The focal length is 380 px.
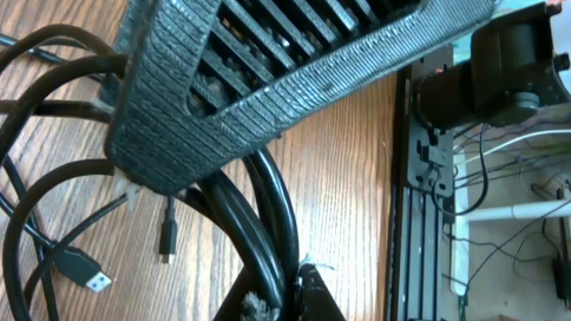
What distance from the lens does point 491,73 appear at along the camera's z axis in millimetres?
321

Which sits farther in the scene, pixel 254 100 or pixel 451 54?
pixel 451 54

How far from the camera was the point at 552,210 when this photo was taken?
150.4 centimetres

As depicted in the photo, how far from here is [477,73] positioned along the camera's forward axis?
33.3 cm

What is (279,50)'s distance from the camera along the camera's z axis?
0.071 metres

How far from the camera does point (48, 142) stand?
0.270 meters

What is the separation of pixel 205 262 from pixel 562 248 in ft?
8.234

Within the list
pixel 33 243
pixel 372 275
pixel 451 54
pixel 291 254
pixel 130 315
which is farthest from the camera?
pixel 451 54

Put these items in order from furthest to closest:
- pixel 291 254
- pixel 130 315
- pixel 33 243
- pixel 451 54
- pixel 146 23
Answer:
pixel 451 54, pixel 130 315, pixel 33 243, pixel 291 254, pixel 146 23

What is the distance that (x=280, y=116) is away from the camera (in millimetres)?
75

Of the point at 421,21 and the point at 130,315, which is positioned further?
the point at 130,315

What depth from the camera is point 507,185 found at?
1.952 metres

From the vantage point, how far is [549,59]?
28.7cm

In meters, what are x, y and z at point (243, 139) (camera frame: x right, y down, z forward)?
(-0.008, -0.004, 0.074)

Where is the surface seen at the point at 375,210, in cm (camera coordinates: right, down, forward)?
(9.5, 5.2, 40.3)

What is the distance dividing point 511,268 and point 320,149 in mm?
1952

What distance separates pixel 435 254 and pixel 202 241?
249mm

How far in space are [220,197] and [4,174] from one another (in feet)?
0.807

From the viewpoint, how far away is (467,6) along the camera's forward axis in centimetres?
7.5

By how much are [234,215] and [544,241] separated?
250.8 cm

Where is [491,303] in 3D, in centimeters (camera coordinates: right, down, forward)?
(95.7, 66.6, 178.3)

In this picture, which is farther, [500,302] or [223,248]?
[500,302]

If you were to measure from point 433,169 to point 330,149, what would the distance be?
12.0cm
